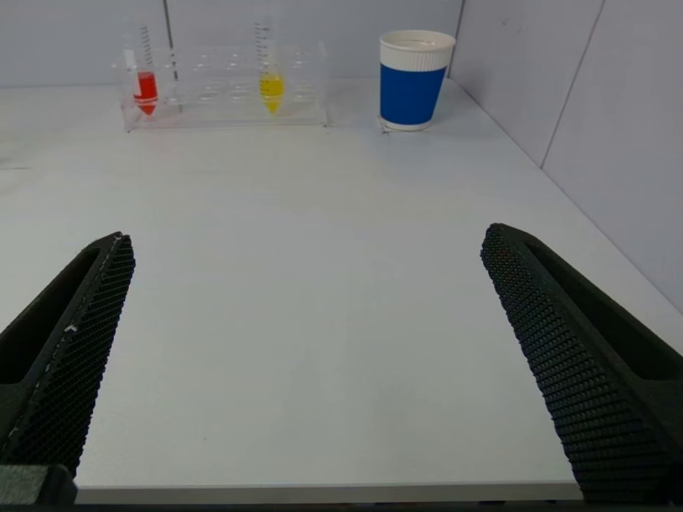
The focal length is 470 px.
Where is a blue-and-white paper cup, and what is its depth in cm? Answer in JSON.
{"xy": [415, 50], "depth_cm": 44.8}
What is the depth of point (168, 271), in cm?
33.2
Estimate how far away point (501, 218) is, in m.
0.38
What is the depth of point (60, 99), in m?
0.62
